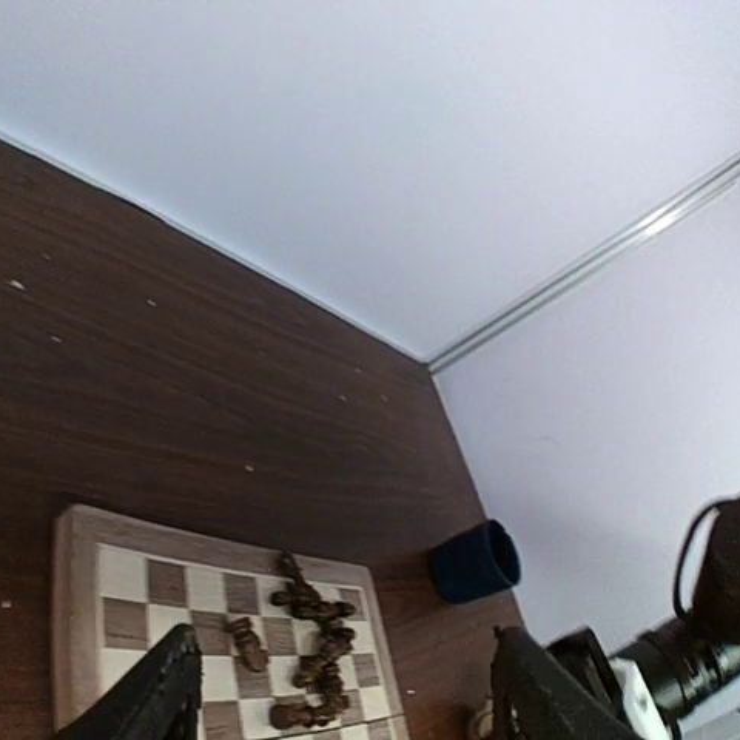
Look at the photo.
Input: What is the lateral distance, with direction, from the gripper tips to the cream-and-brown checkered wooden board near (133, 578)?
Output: Something like 12.9 centimeters left.
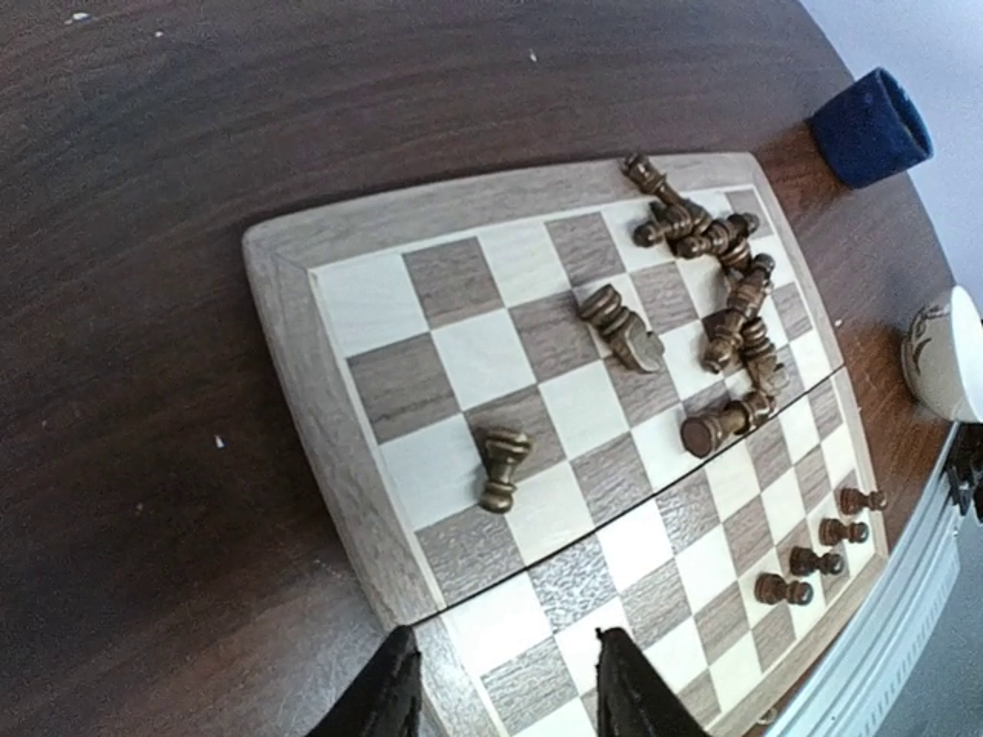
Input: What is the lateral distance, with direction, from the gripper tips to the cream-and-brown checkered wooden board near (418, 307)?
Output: Something like 3.2 centimeters left.
